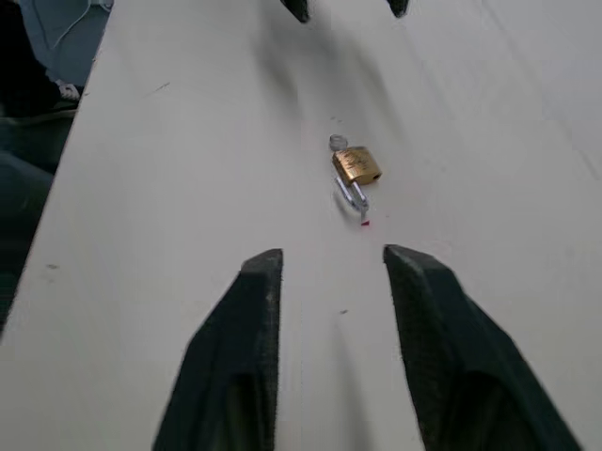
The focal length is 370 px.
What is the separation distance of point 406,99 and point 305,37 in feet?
0.300

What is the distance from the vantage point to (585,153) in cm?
26.8

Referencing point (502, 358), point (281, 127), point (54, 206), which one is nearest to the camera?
point (502, 358)

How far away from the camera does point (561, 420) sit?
56mm

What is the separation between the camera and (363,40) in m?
0.293

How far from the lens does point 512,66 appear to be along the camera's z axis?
1.009 feet

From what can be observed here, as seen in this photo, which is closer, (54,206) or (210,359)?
(210,359)

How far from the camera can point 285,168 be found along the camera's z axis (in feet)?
0.730

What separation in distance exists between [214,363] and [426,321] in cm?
3.9

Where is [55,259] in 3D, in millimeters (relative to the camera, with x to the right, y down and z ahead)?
(-109, 16, 167)

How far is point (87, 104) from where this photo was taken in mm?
214

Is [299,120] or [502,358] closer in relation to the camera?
[502,358]

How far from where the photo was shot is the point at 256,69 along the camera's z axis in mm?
262

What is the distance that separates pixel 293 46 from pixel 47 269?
22.1 centimetres

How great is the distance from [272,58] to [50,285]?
205mm

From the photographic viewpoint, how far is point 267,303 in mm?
71

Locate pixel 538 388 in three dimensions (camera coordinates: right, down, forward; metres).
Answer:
(0.039, 0.026, 0.059)

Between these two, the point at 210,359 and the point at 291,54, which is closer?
the point at 210,359

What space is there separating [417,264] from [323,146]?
170 mm

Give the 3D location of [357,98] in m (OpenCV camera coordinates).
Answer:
(0.044, -0.091, 0.264)

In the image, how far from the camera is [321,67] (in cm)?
27.2

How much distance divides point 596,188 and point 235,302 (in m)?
0.293

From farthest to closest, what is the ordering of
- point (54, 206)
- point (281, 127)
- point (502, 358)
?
point (281, 127) > point (54, 206) > point (502, 358)
